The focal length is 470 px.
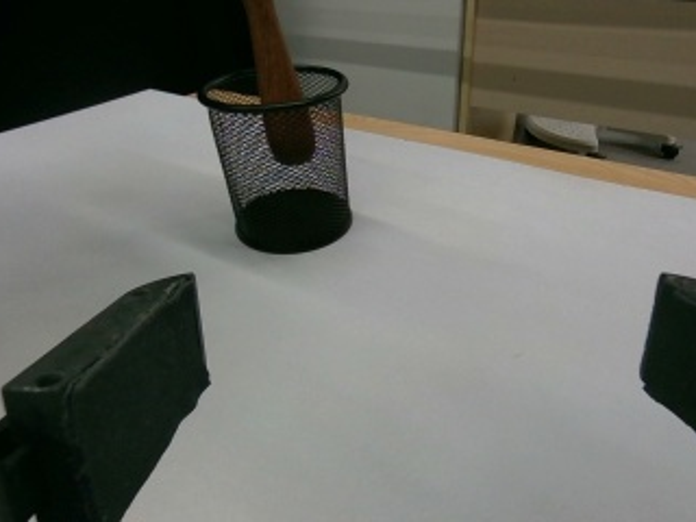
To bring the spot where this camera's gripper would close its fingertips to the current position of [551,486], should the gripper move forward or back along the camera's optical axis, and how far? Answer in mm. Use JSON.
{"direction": "forward", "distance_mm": 61}

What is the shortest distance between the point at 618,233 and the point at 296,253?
218mm

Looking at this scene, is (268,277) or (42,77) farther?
(42,77)

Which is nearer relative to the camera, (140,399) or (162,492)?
(140,399)

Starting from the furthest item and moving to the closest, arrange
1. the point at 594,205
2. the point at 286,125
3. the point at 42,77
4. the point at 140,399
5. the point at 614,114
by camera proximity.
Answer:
the point at 614,114, the point at 42,77, the point at 594,205, the point at 286,125, the point at 140,399

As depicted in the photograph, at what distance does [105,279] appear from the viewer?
0.30m

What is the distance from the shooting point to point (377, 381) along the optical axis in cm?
22.1

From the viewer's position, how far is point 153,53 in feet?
3.72

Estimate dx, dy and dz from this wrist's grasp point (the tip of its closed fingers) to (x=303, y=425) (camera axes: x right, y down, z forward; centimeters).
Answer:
(-3.5, 6.4, 9.3)

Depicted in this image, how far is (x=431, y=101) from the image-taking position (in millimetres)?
1521

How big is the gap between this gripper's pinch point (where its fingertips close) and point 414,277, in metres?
0.17

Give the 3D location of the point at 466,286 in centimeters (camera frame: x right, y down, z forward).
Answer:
(7.0, 1.5, 27.5)

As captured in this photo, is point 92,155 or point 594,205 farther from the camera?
point 92,155

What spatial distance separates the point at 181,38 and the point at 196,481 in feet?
4.10

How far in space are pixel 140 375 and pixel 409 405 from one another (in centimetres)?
15.7

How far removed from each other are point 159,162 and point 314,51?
139.6 cm

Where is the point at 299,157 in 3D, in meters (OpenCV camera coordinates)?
(-0.028, -0.061, 0.281)

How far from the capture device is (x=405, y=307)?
10.35 inches

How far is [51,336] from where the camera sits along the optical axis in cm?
26.2

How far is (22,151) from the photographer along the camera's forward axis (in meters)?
0.50

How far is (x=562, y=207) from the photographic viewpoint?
342 mm

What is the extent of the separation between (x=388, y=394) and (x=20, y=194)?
1.222ft

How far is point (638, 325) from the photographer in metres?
0.24

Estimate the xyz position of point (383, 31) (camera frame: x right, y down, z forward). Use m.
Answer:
(0.117, -0.731, 1.496)

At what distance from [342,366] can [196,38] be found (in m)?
1.25

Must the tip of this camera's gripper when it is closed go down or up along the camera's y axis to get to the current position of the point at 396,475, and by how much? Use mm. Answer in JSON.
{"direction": "down", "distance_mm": 77}

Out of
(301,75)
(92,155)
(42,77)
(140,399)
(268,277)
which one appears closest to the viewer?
(140,399)
